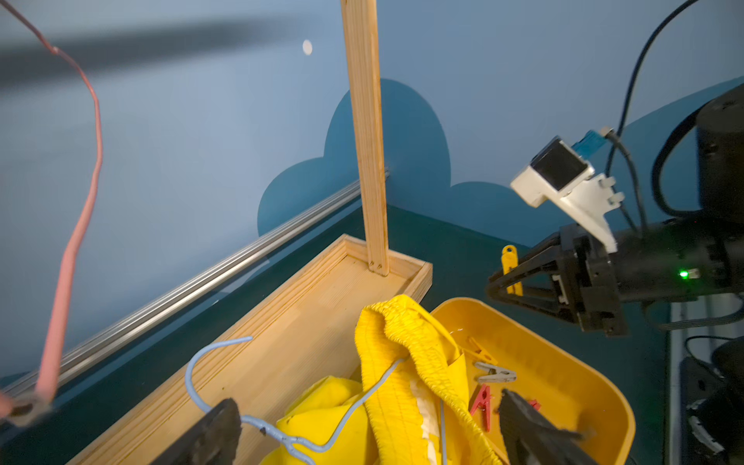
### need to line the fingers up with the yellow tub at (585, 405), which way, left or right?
Right

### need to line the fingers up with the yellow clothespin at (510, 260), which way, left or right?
Right

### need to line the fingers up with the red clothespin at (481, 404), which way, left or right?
Right

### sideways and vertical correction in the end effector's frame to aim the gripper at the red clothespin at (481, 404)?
Right: 15.7 cm and down: 24.4 cm

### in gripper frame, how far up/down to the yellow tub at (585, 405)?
Down: 22.5 cm

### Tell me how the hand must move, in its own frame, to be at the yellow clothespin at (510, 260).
Right: 15.1 cm, down: 4.3 cm and forward: 17.8 cm

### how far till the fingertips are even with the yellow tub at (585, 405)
15.1 cm

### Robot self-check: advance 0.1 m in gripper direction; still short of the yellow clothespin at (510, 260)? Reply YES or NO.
YES

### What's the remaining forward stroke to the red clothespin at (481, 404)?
16.7 cm

